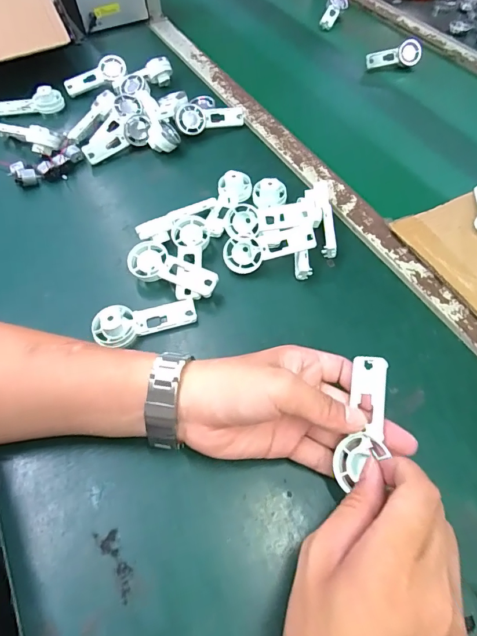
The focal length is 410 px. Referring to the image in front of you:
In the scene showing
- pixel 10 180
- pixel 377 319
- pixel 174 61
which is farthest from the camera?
pixel 174 61

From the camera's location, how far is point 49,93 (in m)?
0.559

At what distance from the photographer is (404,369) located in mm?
367

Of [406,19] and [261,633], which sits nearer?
[261,633]

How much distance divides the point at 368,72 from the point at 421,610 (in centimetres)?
75.0

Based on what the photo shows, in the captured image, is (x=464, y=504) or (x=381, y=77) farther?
(x=381, y=77)

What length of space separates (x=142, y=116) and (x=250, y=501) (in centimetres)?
46.9

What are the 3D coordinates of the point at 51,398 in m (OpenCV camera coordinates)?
(-0.129, 0.053, 0.301)

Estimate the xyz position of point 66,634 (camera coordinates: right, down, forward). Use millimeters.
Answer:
(-108, 198, 296)

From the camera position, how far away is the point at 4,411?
30.9 centimetres

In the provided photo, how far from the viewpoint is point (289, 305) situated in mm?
409

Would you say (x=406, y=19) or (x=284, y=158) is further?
(x=406, y=19)

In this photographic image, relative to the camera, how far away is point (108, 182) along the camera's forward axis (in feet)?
1.674

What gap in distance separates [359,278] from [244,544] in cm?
25.5

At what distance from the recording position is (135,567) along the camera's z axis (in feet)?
1.020

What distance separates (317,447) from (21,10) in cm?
68.9

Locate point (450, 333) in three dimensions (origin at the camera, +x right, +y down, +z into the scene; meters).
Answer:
(0.203, 0.013, 0.383)

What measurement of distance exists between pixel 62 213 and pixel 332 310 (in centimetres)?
35.0

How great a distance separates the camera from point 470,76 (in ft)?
2.142

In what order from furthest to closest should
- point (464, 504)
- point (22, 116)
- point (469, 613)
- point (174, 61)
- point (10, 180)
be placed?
1. point (174, 61)
2. point (22, 116)
3. point (10, 180)
4. point (464, 504)
5. point (469, 613)

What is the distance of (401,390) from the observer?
1.177ft

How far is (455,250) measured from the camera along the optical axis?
419mm

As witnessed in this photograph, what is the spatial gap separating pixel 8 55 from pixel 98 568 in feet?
2.063
